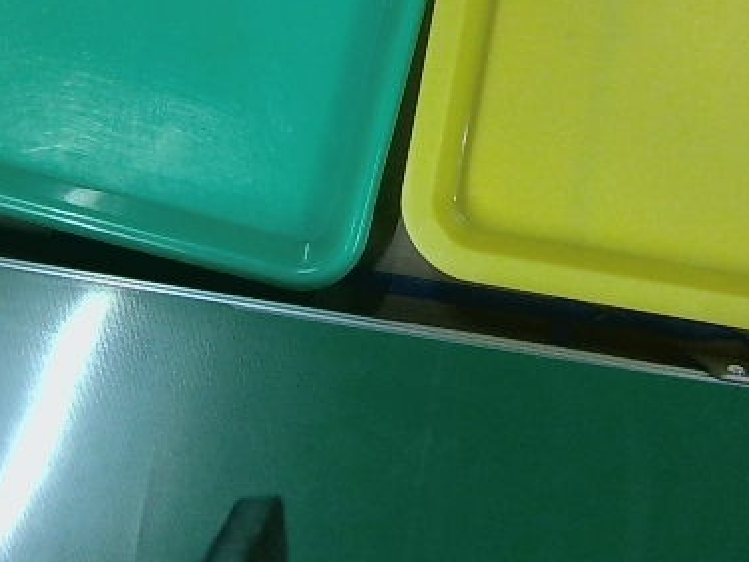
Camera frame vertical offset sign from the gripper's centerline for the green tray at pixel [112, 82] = up
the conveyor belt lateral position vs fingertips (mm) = left 205
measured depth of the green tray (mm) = 446
